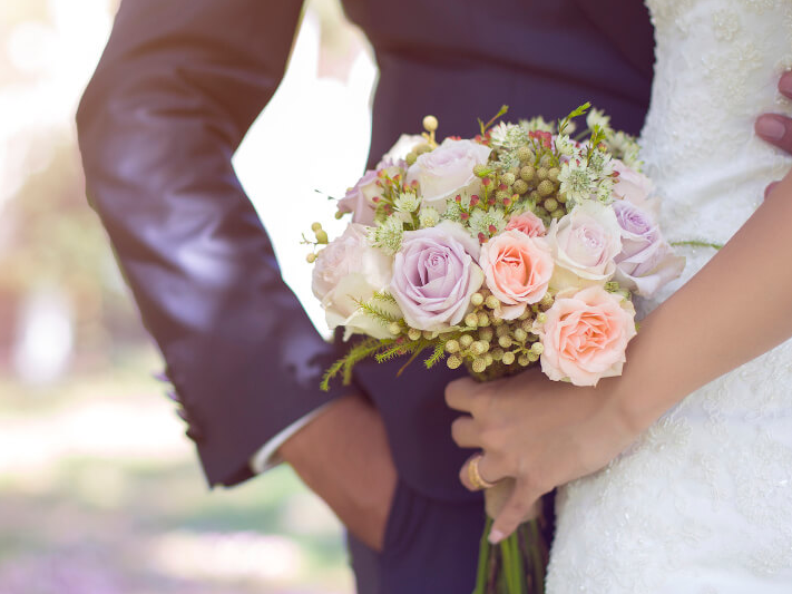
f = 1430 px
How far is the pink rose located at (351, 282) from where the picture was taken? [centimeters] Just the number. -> 82.6
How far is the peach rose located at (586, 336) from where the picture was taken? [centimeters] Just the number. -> 76.6
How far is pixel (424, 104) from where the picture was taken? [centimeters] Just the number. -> 99.1
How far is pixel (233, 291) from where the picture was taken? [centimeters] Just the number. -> 100.4
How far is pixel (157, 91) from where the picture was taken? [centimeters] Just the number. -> 102.2
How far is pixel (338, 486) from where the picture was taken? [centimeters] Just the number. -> 98.2
